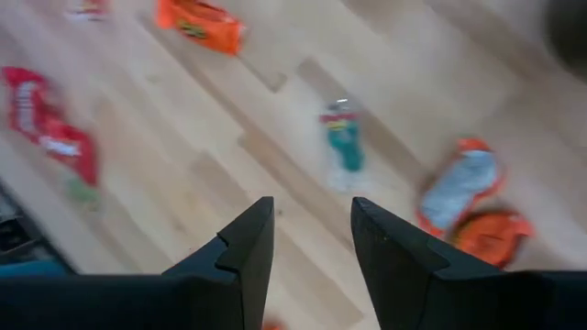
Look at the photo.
d_depth(point column 138, row 92, point column 31, row 300):
267 millimeters.
depth at the green-wrapped candy at pixel column 346, row 146:
240 millimeters.
point column 218, row 61 depth:
265 millimeters.
point column 480, row 252 → the green-wrapped candy at pixel column 346, row 146 length:
125 millimeters.
point column 574, row 267 depth (from camera):
210 millimeters.
